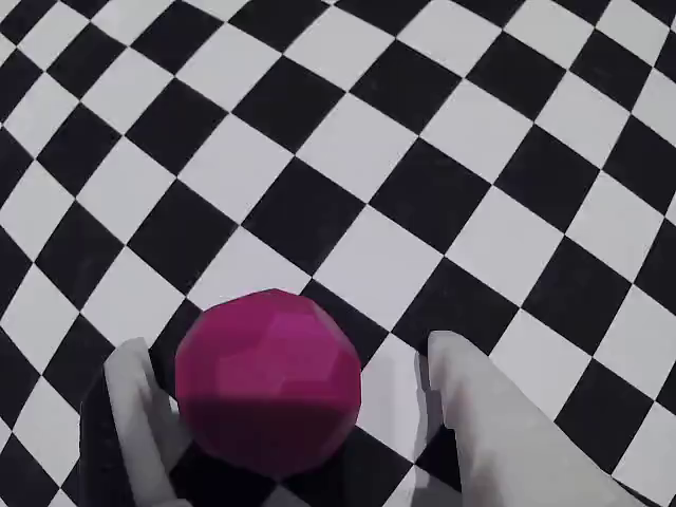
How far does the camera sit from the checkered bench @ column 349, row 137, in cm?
Close to 13.1cm.
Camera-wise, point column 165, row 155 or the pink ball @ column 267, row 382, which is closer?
It's the pink ball @ column 267, row 382.
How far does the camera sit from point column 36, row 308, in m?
Somewhere near 0.119m.
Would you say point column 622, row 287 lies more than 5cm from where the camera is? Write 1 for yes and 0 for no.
1
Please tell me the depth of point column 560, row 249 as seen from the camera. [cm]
Approximately 12.5cm.
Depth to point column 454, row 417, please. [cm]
The camera is 9.7cm from point column 454, row 417.
